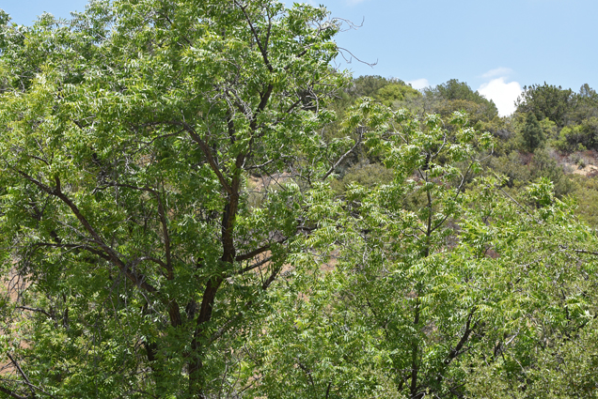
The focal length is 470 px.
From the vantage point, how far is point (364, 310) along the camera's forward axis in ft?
30.3

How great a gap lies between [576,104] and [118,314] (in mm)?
57366

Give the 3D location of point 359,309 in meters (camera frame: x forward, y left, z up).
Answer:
(9.23, -1.21, -2.18)

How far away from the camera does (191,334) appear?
8337 mm

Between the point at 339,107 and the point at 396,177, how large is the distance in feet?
87.3

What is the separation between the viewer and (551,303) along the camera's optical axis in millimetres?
6213

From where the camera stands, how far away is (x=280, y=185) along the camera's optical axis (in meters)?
9.31

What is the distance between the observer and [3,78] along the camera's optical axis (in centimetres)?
1071

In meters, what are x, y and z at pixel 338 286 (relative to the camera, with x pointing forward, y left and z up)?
(8.27, -0.69, -1.56)

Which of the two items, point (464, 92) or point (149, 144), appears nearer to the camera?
point (149, 144)

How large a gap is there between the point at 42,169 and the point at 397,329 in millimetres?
6836

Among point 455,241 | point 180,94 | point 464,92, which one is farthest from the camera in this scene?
point 464,92

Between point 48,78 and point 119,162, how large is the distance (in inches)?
84.7

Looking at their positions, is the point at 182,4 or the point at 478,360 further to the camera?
the point at 182,4

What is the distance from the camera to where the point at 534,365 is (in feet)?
20.4

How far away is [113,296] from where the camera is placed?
8877 mm

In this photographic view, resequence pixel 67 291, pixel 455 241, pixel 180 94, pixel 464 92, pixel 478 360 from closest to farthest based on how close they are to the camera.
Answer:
1. pixel 478 360
2. pixel 180 94
3. pixel 67 291
4. pixel 455 241
5. pixel 464 92

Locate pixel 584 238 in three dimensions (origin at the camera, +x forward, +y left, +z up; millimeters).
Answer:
(7644, -4708, -651)

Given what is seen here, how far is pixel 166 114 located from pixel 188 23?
82.6 inches

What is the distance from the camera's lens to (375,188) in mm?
9833

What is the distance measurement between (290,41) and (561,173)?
3503 centimetres

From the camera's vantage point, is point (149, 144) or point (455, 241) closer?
point (149, 144)

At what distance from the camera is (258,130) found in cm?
813
